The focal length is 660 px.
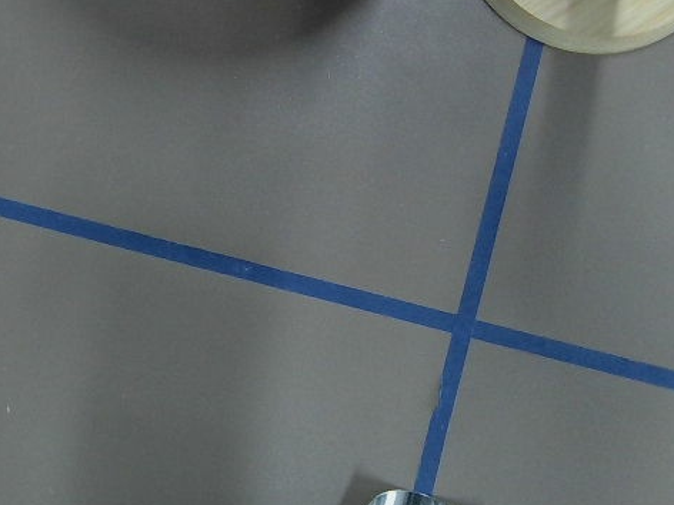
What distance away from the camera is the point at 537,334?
0.357 metres

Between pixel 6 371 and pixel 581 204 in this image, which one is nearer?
pixel 6 371

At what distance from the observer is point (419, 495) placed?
34.3 centimetres

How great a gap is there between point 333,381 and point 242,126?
14.4 cm

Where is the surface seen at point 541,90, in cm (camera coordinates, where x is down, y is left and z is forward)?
(-8.7, -11.0, 36.1)

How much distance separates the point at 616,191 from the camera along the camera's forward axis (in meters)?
0.362

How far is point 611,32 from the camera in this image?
35.3 centimetres

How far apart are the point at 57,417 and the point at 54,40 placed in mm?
200

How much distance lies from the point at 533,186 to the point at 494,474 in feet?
0.502

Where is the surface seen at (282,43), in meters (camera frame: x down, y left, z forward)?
(-0.113, 0.030, 0.352)

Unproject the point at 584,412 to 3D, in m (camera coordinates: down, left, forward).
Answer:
(0.084, -0.129, 0.357)

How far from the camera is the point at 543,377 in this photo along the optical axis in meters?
0.356

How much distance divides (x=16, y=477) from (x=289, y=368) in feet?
0.500

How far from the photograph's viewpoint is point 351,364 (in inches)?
13.76

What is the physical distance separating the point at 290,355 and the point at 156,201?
0.355ft

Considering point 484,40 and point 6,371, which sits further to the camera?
point 484,40

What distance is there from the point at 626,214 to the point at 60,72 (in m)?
0.311

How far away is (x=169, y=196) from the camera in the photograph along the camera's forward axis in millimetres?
345

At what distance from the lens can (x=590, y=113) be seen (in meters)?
0.362

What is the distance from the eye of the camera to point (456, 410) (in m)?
0.353
